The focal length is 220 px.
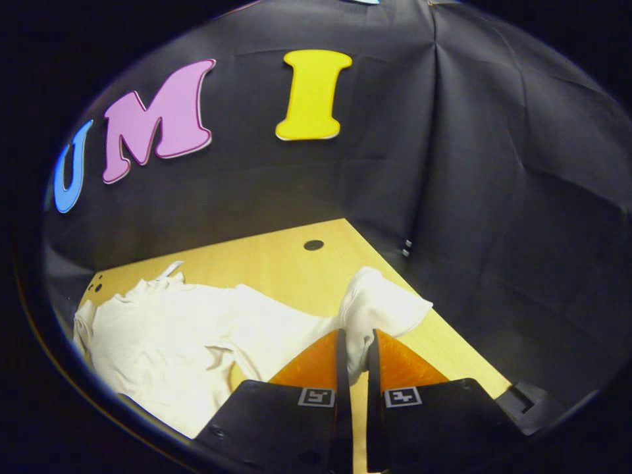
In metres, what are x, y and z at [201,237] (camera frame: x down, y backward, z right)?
(0.001, -0.624, -0.379)

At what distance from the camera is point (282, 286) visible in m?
0.44

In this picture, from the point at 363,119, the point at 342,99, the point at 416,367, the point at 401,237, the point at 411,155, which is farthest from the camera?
the point at 401,237

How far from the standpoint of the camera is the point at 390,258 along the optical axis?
0.76 m

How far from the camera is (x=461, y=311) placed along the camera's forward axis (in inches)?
19.73

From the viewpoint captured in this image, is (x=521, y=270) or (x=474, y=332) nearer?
(x=521, y=270)

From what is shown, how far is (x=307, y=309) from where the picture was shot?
363 mm

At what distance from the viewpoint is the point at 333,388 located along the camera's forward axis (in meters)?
0.07

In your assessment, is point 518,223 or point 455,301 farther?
point 455,301

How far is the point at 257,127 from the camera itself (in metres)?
0.44

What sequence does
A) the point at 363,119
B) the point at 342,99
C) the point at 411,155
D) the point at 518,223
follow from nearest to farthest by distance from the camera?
the point at 518,223 < the point at 342,99 < the point at 363,119 < the point at 411,155

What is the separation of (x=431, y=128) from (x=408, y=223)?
0.38 meters

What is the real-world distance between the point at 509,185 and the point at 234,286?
70.3cm

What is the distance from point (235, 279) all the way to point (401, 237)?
0.57 meters

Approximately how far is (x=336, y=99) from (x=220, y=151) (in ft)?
1.07

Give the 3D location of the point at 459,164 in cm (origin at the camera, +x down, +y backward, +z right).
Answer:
(-22.6, -43.7, 37.1)

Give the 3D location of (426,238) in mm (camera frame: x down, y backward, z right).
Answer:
(5, -605, 347)

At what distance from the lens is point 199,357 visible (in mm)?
248

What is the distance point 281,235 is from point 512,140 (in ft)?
2.40

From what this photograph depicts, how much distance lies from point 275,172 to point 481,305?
0.73 meters

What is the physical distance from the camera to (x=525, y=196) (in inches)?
11.58

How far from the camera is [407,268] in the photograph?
0.71 meters

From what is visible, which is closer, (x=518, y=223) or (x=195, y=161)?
(x=518, y=223)
